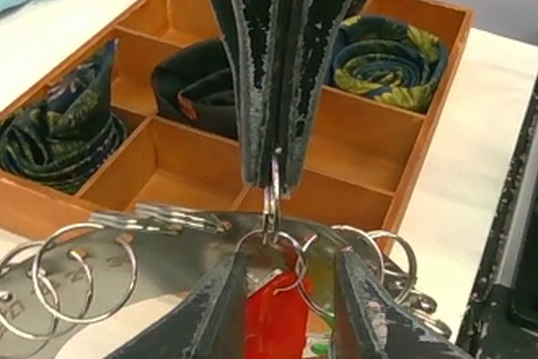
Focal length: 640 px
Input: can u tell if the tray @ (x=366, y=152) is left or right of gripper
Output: right
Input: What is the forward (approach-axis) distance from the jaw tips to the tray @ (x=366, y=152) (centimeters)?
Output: 23.0 centimeters
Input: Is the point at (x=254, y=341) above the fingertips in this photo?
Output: no
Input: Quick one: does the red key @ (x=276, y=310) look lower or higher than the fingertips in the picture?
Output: lower
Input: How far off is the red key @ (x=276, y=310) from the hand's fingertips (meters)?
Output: 0.015 meters
